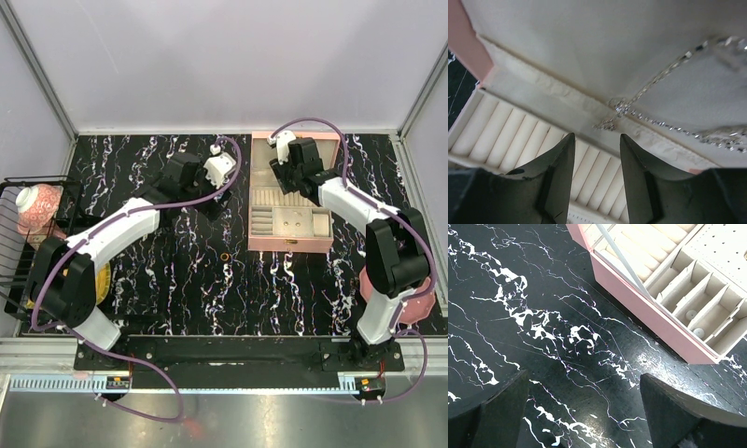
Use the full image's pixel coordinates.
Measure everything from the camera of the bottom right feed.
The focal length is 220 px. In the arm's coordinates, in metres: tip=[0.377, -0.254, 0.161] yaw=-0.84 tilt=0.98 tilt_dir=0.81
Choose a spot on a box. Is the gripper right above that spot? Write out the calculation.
Box: pixel (686, 339)
Where the gripper would land: (598, 376)
Gap right in the picture ≈ 0.094 m
Gap up in the picture ≈ 0.038 m
Picture right, in the arm's axes = (cos(yaw), sin(yaw)) = (cos(-0.84), sin(-0.84)) = (0.667, -0.745)
Picture up, in the arm's axes = (-sin(yaw), cos(yaw)) = (0.745, 0.667)
Move = gap right × picture right + gap up × picture up = 0.094 × (0.667, -0.745) + 0.038 × (0.745, 0.667) = (0.091, -0.045) m
Target = tip + move = (0.377, -0.254) + (0.091, -0.045) = (0.468, -0.299) m
Distance to move = √(0.091² + (-0.045)²) = 0.102 m
Lined up (within 0.02 m)? 0.102 ≥ 0.02, so no
